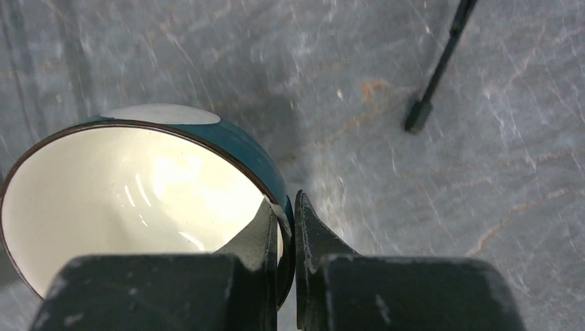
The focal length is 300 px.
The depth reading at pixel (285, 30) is 8 in.
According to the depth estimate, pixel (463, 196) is 8 in from the camera.
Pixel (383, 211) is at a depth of 8 in.
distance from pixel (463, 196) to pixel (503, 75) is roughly 3 in
